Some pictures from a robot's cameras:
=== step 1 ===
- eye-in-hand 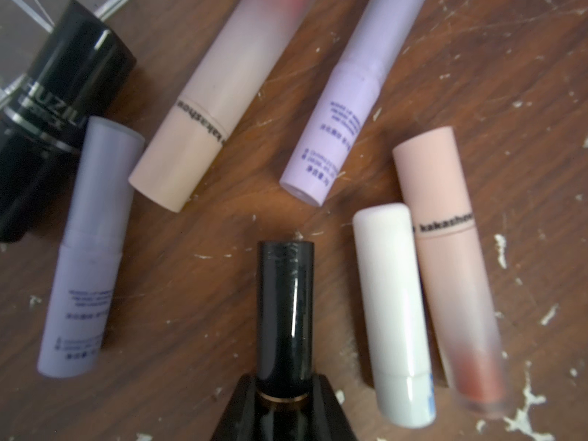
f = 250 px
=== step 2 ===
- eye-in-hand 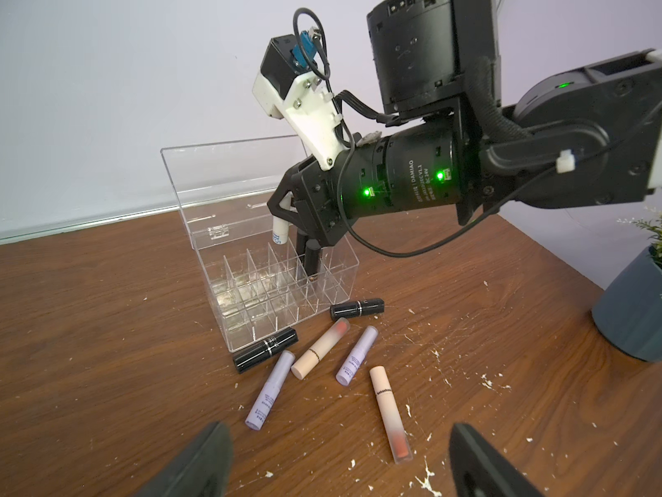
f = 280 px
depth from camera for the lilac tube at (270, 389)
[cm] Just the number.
28.6
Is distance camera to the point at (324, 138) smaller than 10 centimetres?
No
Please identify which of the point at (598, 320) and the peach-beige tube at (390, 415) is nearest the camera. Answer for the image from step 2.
peach-beige tube at (390, 415)
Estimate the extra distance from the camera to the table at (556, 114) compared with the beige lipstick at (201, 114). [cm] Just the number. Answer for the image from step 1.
2.5
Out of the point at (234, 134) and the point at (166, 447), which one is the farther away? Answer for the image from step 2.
point at (234, 134)
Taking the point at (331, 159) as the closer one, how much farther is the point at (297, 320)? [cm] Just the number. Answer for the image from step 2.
12.4
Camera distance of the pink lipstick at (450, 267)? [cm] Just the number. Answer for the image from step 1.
8.6
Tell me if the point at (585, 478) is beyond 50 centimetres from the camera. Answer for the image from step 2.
No
